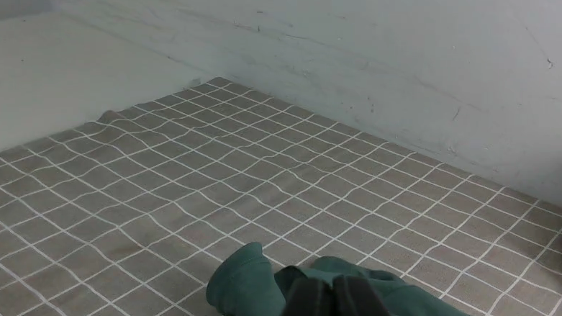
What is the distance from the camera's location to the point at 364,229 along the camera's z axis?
30.71 inches

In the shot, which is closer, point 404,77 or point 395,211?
point 395,211

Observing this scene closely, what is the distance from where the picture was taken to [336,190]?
2.849 ft

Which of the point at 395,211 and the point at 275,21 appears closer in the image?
the point at 395,211

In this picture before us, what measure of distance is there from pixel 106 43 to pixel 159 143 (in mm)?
486

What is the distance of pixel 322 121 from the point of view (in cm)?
107.9

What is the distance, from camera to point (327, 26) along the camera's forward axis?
3.328 feet

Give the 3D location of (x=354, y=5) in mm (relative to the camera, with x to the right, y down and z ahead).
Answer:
(109, -227, 964)

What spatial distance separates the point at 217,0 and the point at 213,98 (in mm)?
172

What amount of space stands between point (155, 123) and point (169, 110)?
0.176ft

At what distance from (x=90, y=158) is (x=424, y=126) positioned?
489 millimetres

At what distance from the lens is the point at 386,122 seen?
3.295 ft

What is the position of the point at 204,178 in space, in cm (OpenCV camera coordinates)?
(-10.5, 2.9, 90.0)

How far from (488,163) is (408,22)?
0.23 m

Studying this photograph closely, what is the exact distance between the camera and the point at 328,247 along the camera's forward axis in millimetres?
747

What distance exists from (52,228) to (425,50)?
543 millimetres

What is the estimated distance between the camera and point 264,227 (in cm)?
78.6

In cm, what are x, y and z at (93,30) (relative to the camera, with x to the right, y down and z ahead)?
(-41.5, -28.2, 146.8)

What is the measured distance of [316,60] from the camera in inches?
41.54

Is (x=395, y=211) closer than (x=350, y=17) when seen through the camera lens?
Yes

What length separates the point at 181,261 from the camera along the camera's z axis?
2.380 feet

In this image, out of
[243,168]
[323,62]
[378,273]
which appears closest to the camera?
[378,273]

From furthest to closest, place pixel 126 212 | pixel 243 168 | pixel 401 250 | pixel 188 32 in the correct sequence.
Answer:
pixel 188 32 → pixel 243 168 → pixel 126 212 → pixel 401 250
